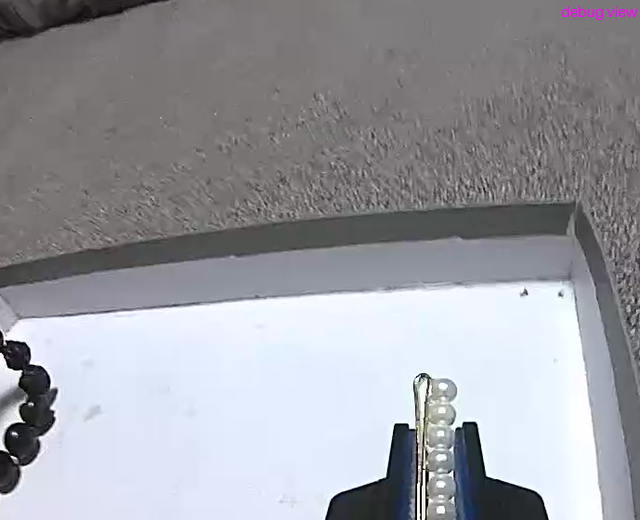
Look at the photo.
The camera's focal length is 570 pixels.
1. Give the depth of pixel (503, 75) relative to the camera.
32.8cm
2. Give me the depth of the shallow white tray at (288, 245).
21.4cm
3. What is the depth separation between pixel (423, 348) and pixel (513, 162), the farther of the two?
6.9cm
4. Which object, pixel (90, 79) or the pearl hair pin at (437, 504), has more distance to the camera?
Pixel (90, 79)
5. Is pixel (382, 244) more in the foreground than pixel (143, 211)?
Yes
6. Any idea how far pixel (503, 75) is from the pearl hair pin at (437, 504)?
29.7cm
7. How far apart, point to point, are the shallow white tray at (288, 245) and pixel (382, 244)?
3.5cm
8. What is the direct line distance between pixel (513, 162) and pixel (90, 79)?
46.4cm
